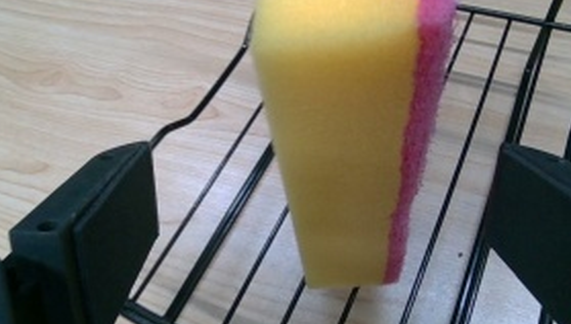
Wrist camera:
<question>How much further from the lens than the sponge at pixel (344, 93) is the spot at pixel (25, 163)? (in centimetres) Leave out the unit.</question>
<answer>18.0</answer>
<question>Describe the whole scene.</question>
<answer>A yellow sponge with a pink scouring side stands on a black wire rack. The rack rests on a light wood-grain surface, and two dark gripper jaws are visible at the left and right edges.</answer>
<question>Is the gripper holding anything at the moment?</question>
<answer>No, its jaws are open with visible gaps on both sides of the object between them.</answer>
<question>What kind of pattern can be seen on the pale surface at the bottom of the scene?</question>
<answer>It has a light wood-grain pattern.</answer>
